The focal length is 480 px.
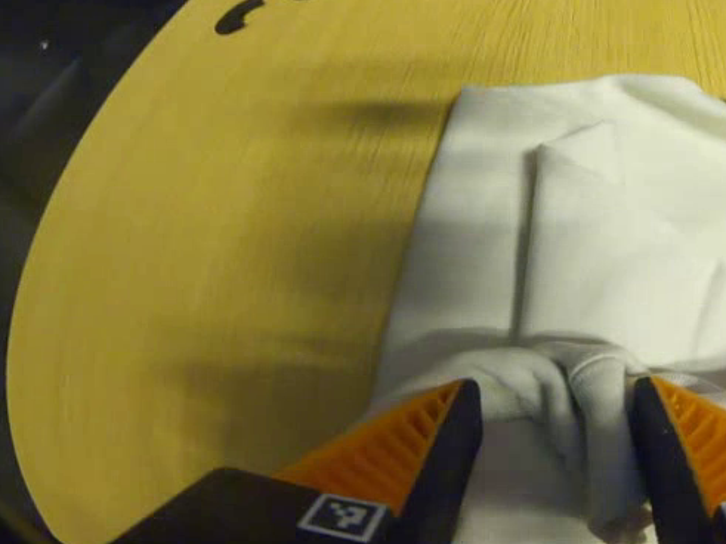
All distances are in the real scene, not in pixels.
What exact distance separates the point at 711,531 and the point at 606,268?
12.7 cm

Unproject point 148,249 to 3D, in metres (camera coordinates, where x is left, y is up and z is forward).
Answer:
(0.133, 0.008, 0.267)

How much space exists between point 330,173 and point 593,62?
0.17 metres

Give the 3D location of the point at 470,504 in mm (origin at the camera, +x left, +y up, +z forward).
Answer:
(-28, -95, 148)

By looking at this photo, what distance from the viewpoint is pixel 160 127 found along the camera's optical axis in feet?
1.00

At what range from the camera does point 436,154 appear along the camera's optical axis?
0.22m

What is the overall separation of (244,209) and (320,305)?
0.08 meters

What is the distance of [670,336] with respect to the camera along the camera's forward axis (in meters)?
0.15

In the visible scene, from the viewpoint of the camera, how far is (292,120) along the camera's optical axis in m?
0.27

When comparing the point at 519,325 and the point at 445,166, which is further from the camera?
the point at 445,166

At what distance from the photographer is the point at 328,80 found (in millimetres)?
271

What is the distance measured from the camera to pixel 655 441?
0.10 meters

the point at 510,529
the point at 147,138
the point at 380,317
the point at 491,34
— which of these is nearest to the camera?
the point at 510,529

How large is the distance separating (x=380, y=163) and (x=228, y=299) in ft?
0.36

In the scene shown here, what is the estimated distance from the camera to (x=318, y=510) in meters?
0.08

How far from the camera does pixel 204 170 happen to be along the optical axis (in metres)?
0.28

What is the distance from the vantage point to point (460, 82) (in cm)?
24.1

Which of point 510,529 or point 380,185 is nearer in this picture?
point 510,529

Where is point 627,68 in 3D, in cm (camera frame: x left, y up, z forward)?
(-14.3, 13.0, 21.1)

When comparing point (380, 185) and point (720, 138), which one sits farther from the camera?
point (380, 185)

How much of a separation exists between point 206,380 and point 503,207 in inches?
6.85

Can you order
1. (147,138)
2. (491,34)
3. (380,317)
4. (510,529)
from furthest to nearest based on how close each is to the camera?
(147,138), (491,34), (380,317), (510,529)

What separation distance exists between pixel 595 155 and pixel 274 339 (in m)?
0.17
